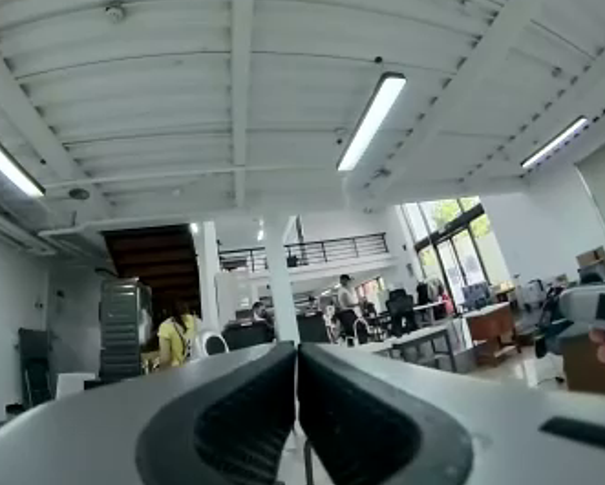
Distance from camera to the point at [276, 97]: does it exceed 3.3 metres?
No.
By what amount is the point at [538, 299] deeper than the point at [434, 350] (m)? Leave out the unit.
1.09
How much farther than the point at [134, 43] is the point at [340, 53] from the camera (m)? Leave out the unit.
0.44
